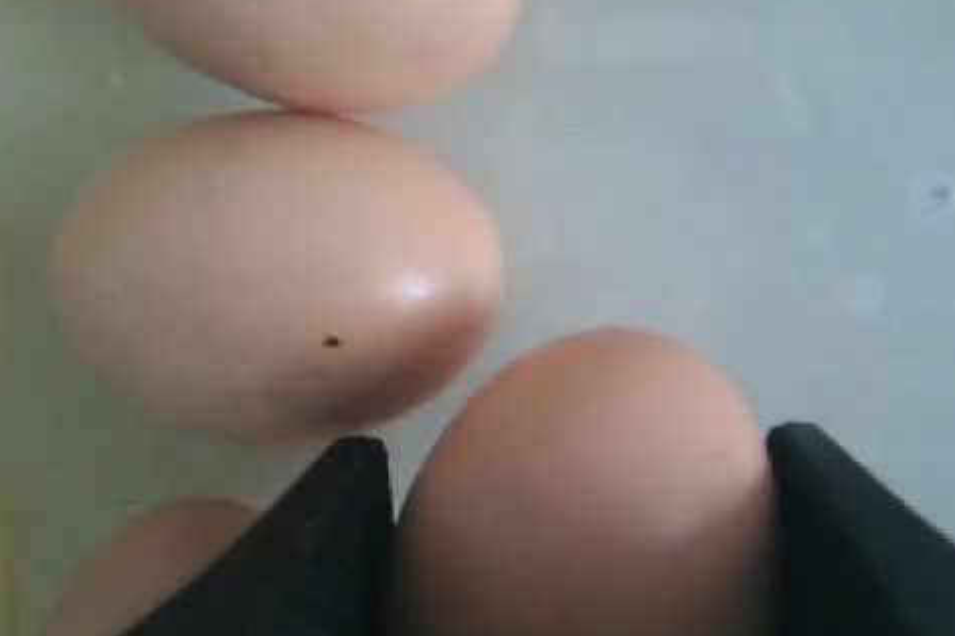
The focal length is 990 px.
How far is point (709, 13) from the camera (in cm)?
14.7
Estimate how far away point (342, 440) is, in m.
0.116
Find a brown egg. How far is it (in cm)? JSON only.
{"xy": [585, 572], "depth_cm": 9.2}
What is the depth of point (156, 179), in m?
0.114
